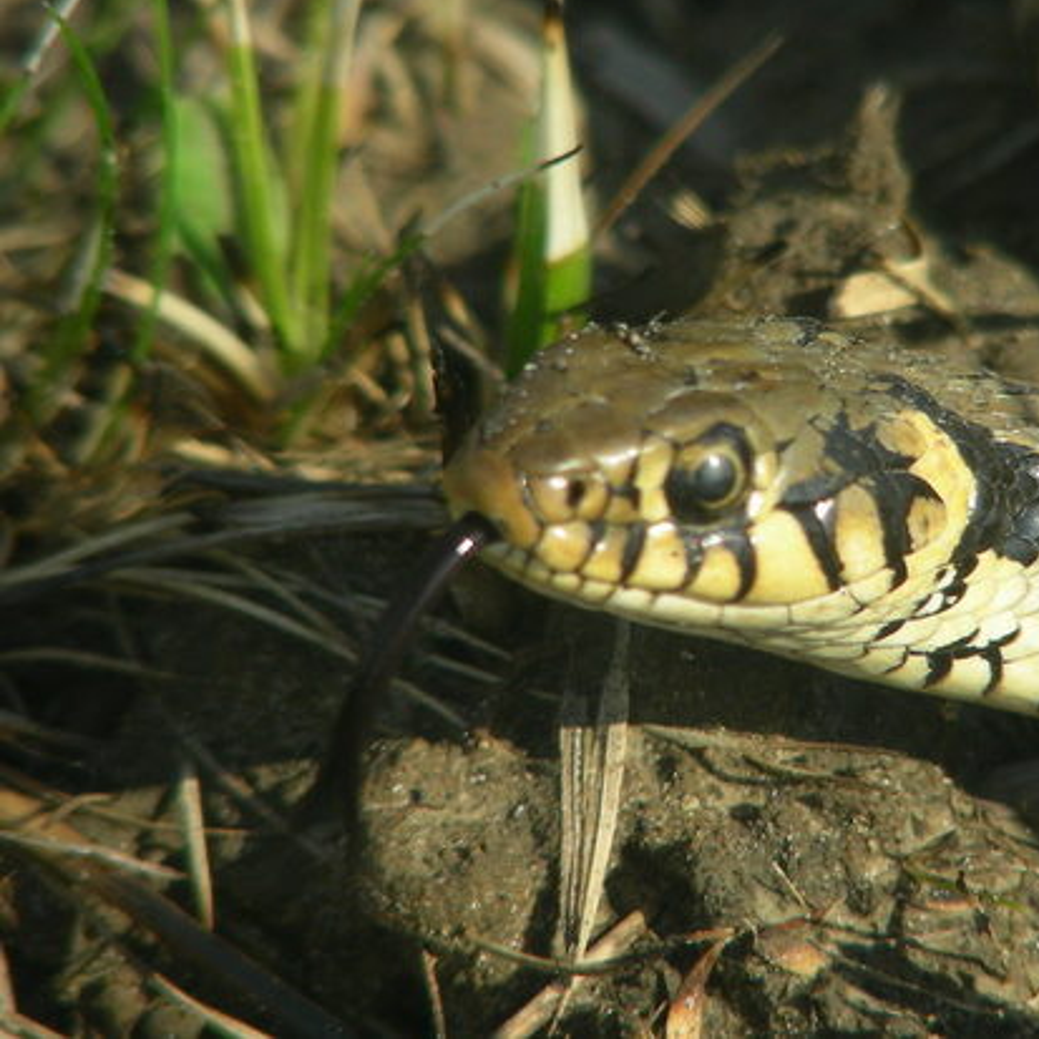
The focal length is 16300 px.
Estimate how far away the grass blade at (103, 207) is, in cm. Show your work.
Endpoints: (65, 18), (38, 424)
Real size ≈ 3.1 cm
Apparent size = √((65 - 38)² + (424 - 18)²) = 407 px
Depth = focal length · real size / apparent size = 16300 · 3.1 / 407 = 124.2 cm
